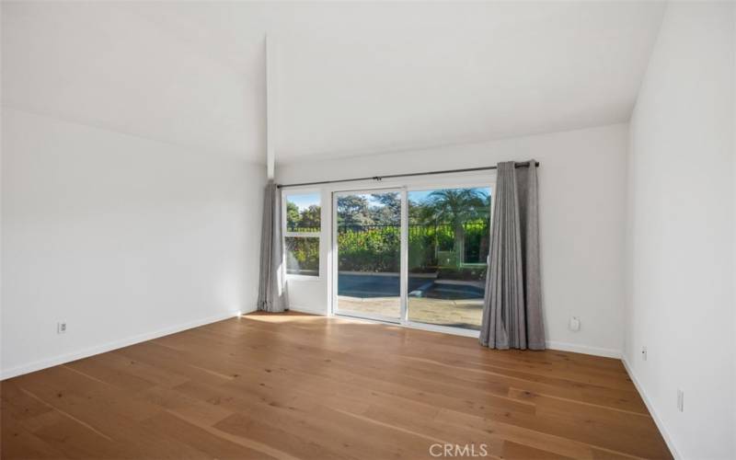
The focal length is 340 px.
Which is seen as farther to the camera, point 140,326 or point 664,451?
point 140,326

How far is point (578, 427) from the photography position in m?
2.22

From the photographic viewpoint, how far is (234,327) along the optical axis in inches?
177

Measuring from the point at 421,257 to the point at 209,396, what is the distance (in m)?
2.88

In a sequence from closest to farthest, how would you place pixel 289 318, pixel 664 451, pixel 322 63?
pixel 664 451 → pixel 322 63 → pixel 289 318

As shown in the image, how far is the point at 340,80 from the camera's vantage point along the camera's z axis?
2980 millimetres

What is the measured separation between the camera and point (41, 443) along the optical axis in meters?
2.03

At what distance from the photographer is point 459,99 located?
3.11 m

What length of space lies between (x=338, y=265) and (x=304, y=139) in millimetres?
1991

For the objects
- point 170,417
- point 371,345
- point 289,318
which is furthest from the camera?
point 289,318

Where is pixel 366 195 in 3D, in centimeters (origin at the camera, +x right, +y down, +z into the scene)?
(-2, -51, 499)

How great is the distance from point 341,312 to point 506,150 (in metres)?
3.21

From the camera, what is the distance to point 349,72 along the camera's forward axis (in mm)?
2840

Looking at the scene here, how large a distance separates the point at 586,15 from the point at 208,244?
4659 mm

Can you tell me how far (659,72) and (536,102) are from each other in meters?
0.96

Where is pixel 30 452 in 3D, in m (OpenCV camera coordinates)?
(-1.94, 1.28, 1.95)

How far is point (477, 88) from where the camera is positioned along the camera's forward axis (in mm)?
2936

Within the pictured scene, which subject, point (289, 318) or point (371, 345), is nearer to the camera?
point (371, 345)

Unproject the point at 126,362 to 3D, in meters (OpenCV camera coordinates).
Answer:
(-2.34, 1.28, 3.30)

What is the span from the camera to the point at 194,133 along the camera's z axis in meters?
3.94

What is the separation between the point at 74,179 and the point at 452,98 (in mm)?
3722

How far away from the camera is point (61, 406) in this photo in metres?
2.45

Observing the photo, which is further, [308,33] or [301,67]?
[301,67]
